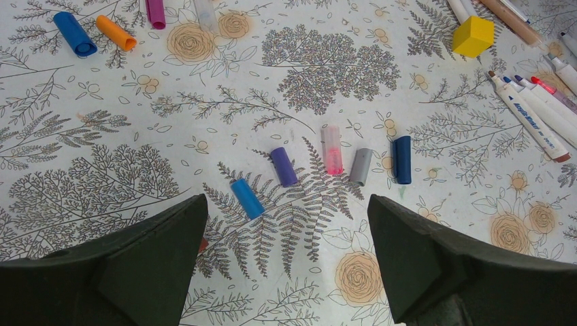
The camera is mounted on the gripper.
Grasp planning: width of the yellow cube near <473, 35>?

I'd estimate 3.7cm.

